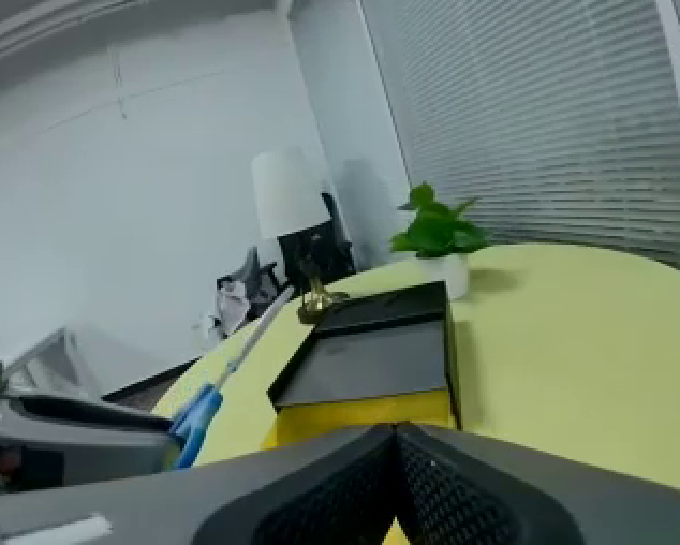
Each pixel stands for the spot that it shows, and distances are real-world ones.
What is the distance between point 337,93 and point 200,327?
2.00m

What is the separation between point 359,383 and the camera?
0.35 meters

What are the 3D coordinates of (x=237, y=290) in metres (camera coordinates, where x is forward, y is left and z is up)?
(2.098, 0.667, -0.119)

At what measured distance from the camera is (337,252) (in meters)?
2.51

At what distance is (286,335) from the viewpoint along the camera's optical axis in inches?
28.41

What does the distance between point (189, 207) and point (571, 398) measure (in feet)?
8.55

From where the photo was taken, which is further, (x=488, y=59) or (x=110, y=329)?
(x=110, y=329)

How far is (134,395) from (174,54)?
2.69m

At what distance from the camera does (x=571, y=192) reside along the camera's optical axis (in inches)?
26.38

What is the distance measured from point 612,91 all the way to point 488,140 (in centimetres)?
41.8

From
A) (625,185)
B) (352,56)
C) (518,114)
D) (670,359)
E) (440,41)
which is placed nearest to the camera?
(670,359)

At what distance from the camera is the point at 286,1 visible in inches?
77.76

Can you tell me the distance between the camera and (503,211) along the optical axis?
931 mm

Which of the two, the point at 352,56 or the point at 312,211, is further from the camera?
the point at 352,56

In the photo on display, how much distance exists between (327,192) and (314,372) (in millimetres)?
2280

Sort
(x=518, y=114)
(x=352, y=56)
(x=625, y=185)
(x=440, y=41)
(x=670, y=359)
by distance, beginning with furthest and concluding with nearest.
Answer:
(x=352, y=56), (x=440, y=41), (x=518, y=114), (x=625, y=185), (x=670, y=359)

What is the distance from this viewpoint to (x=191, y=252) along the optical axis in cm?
245.3

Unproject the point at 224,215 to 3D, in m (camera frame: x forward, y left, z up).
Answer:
(2.463, 0.898, 0.429)

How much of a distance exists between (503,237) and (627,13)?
0.72 metres

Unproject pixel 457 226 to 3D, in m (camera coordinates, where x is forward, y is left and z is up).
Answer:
(0.576, -0.220, 0.087)

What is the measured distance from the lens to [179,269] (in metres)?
2.45

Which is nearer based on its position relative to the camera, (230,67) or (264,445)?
(264,445)

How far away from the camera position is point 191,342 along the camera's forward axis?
8.357ft
